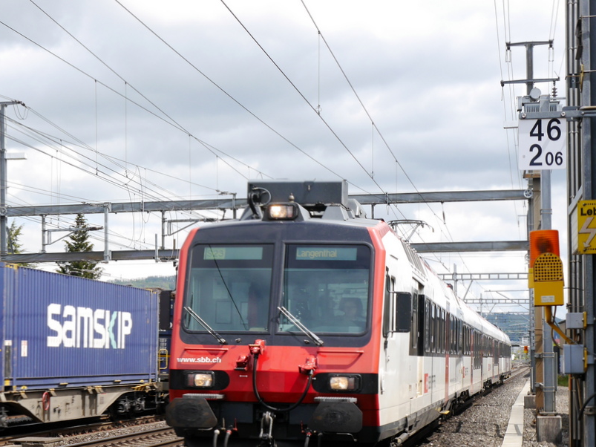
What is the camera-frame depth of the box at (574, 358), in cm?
760.0
